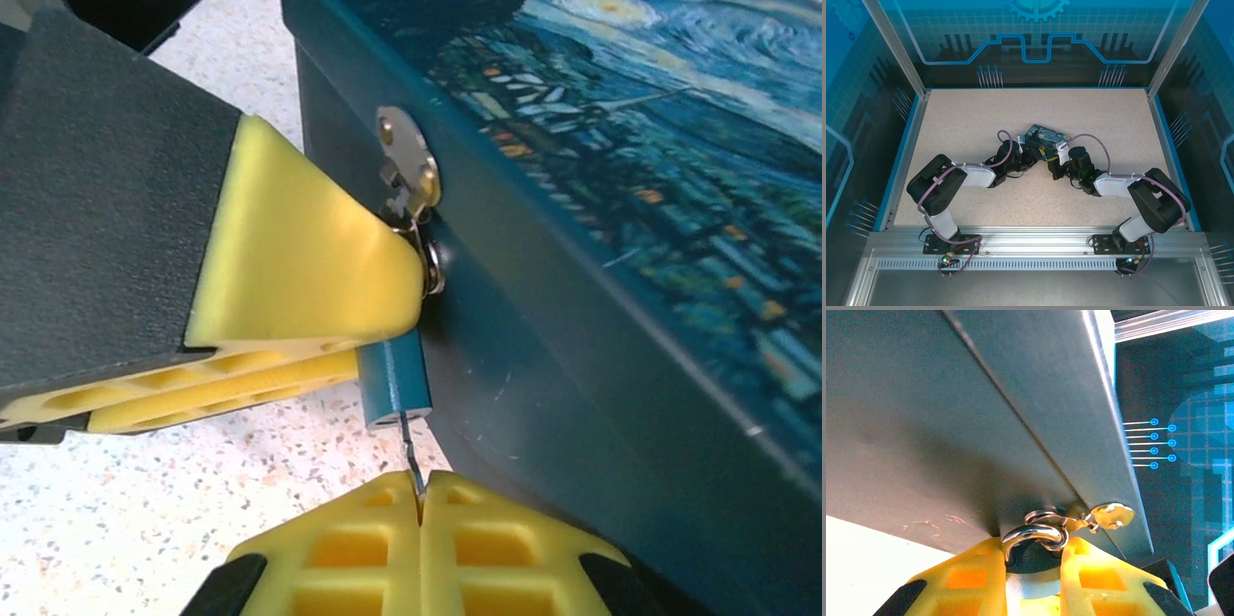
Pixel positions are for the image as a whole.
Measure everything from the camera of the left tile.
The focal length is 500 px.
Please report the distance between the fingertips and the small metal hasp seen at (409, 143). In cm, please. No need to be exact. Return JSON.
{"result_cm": 6}
